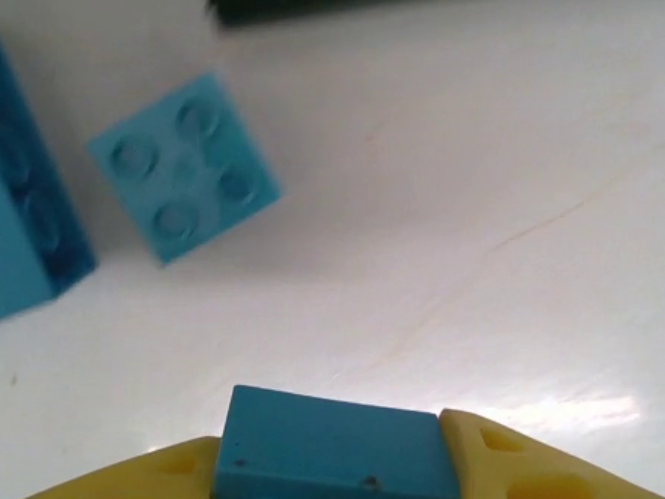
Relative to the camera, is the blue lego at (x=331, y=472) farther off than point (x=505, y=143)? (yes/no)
no
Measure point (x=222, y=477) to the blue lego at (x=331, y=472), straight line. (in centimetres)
1.3 cm
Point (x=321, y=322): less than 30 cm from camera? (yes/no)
yes
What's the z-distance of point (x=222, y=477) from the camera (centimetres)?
6.8 cm
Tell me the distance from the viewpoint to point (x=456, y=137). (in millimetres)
151 mm
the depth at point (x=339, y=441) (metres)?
0.074 m
